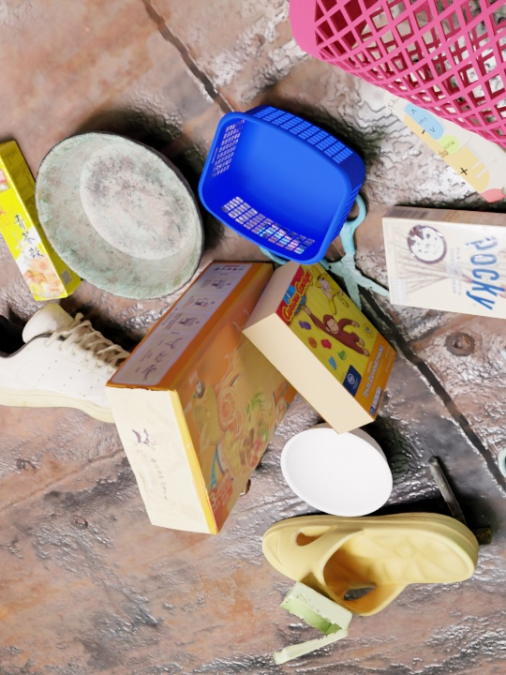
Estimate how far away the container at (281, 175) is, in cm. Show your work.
Edges: (211, 145), (348, 215)
Real size across the view ≈ 12.0 cm
Size in the image = √((348 − 211)² + (215 − 145)²) = 154 px
Focal length ≈ 860 px
Depth = focal length × real size / size in the image = 860 × 12.0 / 154 = 67.0 cm
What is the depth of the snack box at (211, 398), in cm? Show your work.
Edges: (273, 269), (146, 513)
Real size across the view ≈ 23.3 cm
Size in the image = √((273 − 146)² + (513 − 269)²) = 275 px
Depth = focal length × real size / size in the image = 860 × 23.3 / 275 = 72.9 cm
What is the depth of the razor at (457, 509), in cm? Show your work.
Edges: (428, 462), (489, 544)
Real size across the view ≈ 10.0 cm
Size in the image = √((489 − 428)² + (544 − 462)²) = 102 px
Depth = focal length × real size / size in the image = 860 × 10.0 / 102 = 84.3 cm
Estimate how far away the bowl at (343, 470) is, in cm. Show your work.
Edges: (281, 470), (391, 470)
Real size across the view ≈ 10.7 cm
Size in the image = 391 − 281 = 110 px
Depth = focal length × real size / size in the image = 860 × 10.7 / 110 = 83.7 cm
